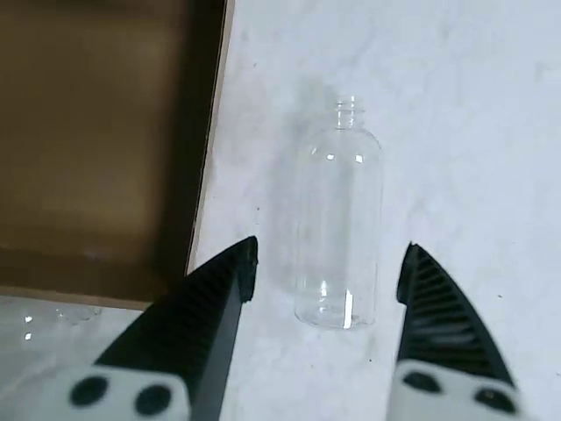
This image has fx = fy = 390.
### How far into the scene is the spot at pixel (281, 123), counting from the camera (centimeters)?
21.8 cm.

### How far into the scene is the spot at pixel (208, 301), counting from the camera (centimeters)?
10.6 cm.

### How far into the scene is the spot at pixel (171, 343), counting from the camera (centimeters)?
9.0 cm.

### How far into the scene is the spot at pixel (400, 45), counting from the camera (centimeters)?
21.9 cm.

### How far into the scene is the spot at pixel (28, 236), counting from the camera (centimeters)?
20.8 cm.

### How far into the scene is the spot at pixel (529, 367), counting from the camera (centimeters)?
23.8 cm.

